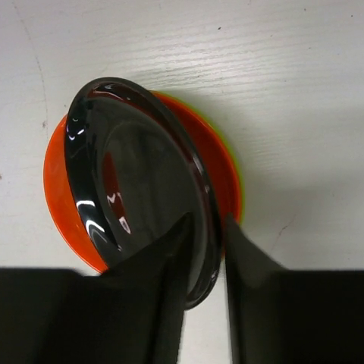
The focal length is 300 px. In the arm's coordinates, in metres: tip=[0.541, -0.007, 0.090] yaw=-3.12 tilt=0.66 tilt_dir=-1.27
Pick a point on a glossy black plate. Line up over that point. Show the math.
Glossy black plate: pixel (137, 175)
Spot straight below the gripper: (212, 213)
Gap right in the picture ≈ -0.050 m
Gap up in the picture ≈ 0.015 m
Picture right, in the arm's axes = (cos(yaw), sin(yaw)) = (cos(-3.12), sin(-3.12)) = (-1.000, -0.022)
Picture up, in the arm's axes = (-sin(yaw), cos(yaw)) = (0.022, -1.000)
Move = gap right * picture right + gap up * picture up = -0.050 * (-1.000, -0.022) + 0.015 * (0.022, -1.000) = (0.050, -0.014) m
Target = tip + move = (0.541, -0.007) + (0.050, -0.014) = (0.591, -0.021) m
Distance to move = sqrt(0.050^2 + (-0.014)^2) = 0.052 m
Lined up before moving (within 0.02 m)? 0.052 >= 0.02, so no
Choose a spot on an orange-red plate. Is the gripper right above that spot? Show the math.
Orange-red plate: pixel (62, 197)
Spot straight below the gripper: (212, 213)
Gap right in the picture ≈ -0.131 m
Gap up in the picture ≈ -0.013 m, ignoring height (the point only appears above the landing spot because of the viewpoint)
Picture right, in the arm's axes = (cos(yaw), sin(yaw)) = (cos(-3.12), sin(-3.12)) = (-1.000, -0.022)
Picture up, in the arm's axes = (-sin(yaw), cos(yaw)) = (0.022, -1.000)
Move = gap right * picture right + gap up * picture up = -0.131 * (-1.000, -0.022) + (-0.013) * (0.022, -1.000) = (0.131, 0.016) m
Target = tip + move = (0.541, -0.007) + (0.131, 0.016) = (0.672, 0.009) m
Distance to move = sqrt(0.131^2 + 0.016^2) = 0.132 m
Lined up (within 0.02 m)? 0.132 >= 0.02, so no
